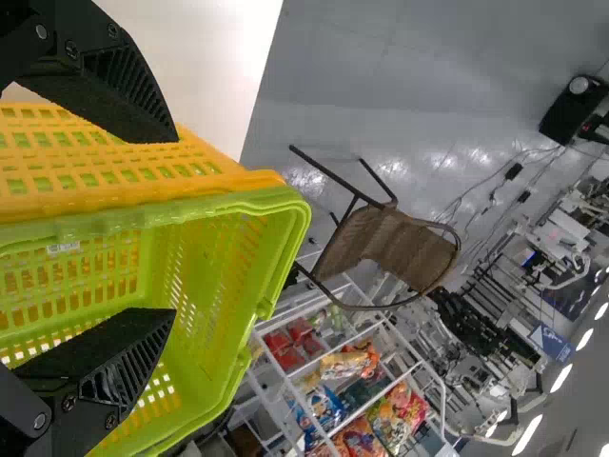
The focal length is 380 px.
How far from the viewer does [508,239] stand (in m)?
7.02

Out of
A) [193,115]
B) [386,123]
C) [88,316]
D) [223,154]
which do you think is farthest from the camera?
[386,123]

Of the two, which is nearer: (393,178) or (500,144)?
(393,178)

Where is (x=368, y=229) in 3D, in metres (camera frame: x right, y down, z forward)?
(0.300, 0.023, 1.730)

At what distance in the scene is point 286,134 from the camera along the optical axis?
1.58 meters

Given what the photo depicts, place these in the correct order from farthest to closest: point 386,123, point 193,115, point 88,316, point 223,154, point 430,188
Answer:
point 430,188 → point 386,123 → point 88,316 → point 193,115 → point 223,154

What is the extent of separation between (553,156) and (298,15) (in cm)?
501.0

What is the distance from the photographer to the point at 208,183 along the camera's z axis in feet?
0.78

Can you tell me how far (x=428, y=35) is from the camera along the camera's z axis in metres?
1.72

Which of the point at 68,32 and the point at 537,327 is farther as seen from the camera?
the point at 537,327

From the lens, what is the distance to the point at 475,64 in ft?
6.99

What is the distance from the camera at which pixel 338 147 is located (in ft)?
6.08

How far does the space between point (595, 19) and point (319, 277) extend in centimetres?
291.2

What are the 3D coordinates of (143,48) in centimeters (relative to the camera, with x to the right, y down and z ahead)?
(-14.7, -16.2, 34.0)

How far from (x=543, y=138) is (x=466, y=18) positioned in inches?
112.26

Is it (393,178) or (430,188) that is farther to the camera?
(430,188)

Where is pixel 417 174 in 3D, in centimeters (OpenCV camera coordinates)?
(79.7, -35.2, 262.4)

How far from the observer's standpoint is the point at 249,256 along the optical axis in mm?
334

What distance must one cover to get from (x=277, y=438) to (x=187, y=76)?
3649 millimetres

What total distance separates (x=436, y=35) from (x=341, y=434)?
189.2 centimetres

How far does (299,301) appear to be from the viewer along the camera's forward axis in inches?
101.05

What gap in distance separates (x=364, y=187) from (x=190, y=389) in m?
1.93

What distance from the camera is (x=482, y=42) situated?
2039mm
